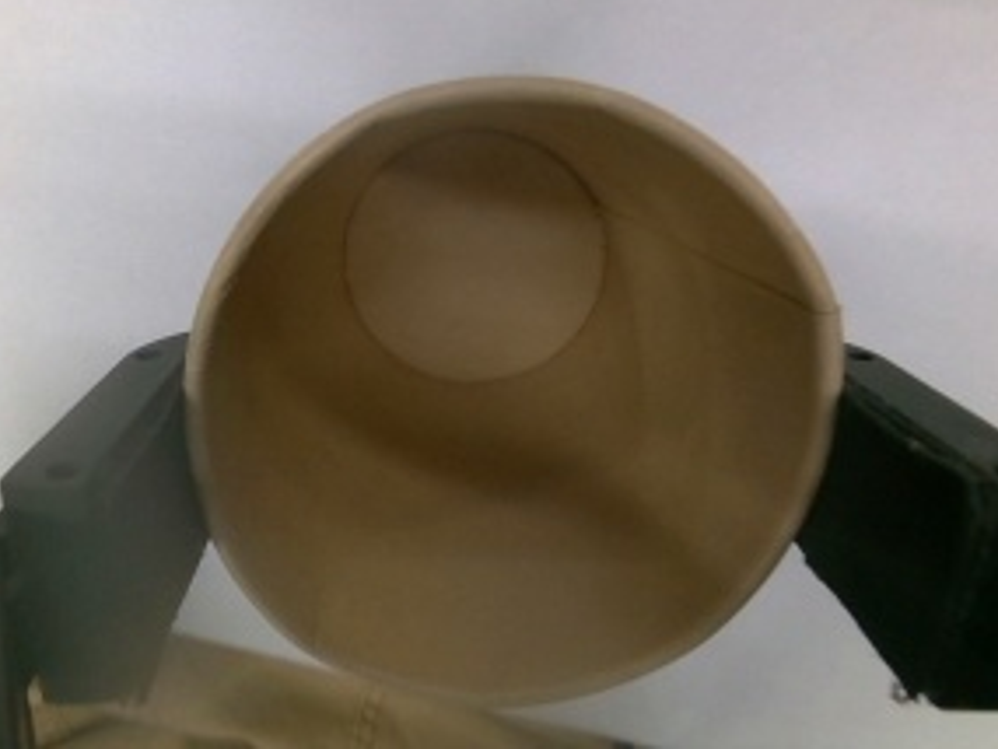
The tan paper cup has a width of 6.2 cm.
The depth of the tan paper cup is 16.2 cm.
